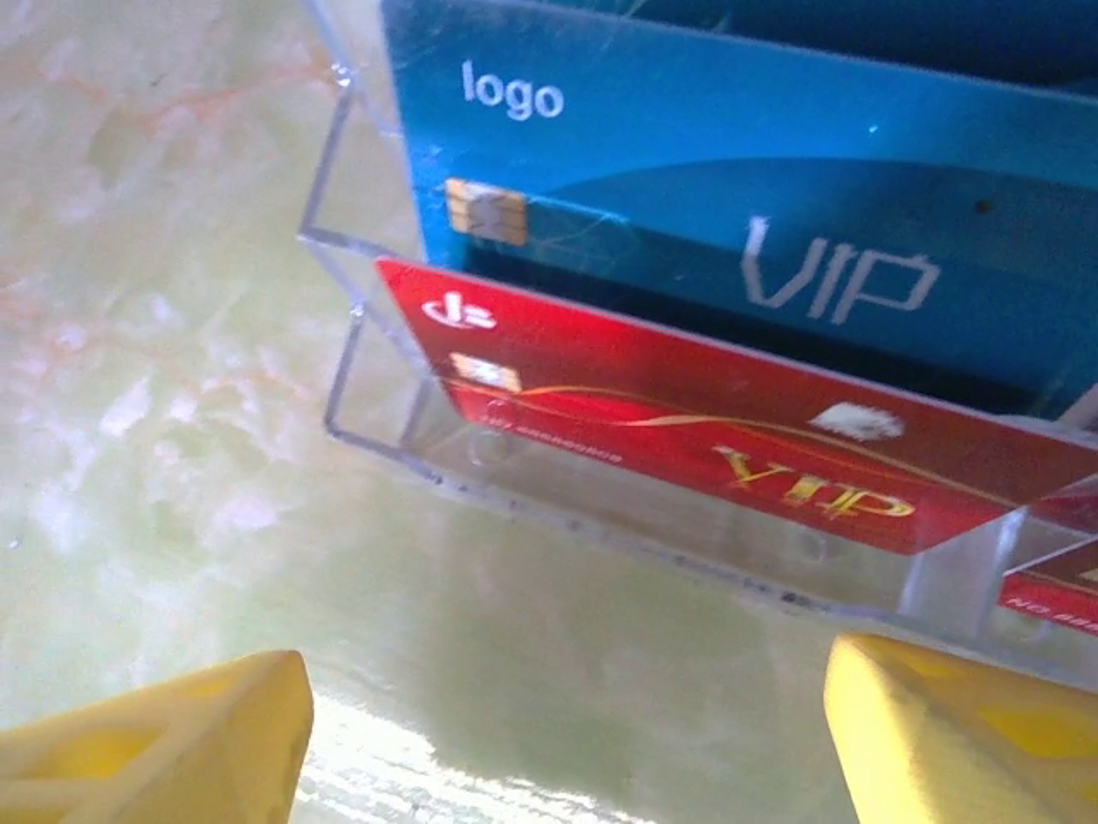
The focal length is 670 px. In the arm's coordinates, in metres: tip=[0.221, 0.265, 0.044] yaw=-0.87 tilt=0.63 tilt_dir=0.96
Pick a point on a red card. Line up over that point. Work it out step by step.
Red card: at (721, 438)
Where the gripper would land: (598, 637)
Offset right in the image ~ 0.022 m
Offset up in the image ~ 0.032 m
Image right, in the arm's axes = (cos(yaw), sin(yaw)) = (cos(-0.87), sin(-0.87)) = (0.645, -0.764)
Image up, in the arm's axes = (-sin(yaw), cos(yaw)) = (0.764, 0.645)
Move = offset right * image right + offset up * image up = 0.022 * (0.645, -0.764) + 0.032 * (0.764, 0.645) = (0.039, 0.004) m
Goal = tip + move = (0.221, 0.265) + (0.039, 0.004) = (0.260, 0.269) m
Distance to move = sqrt(0.039**2 + 0.004**2) = 0.039 m
Lined up before the move (within 0.02 m)? 0.039 >= 0.02, so no
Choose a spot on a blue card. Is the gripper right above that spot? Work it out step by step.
Blue card: at (721, 225)
Where the gripper would land: (598, 637)
Offset right in the image ~ 0.023 m
Offset up in the image ~ 0.052 m
Image right, in the arm's axes = (cos(yaw), sin(yaw)) = (cos(-0.87), sin(-0.87)) = (0.645, -0.764)
Image up, in the arm's axes = (-sin(yaw), cos(yaw)) = (0.764, 0.645)
Move = offset right * image right + offset up * image up = 0.023 * (0.645, -0.764) + 0.052 * (0.764, 0.645) = (0.055, 0.016) m
Goal = tip + move = (0.221, 0.265) + (0.055, 0.016) = (0.276, 0.281) m
Distance to move = sqrt(0.055**2 + 0.016**2) = 0.057 m
Lined up (within 0.02 m)? 0.057 >= 0.02, so no
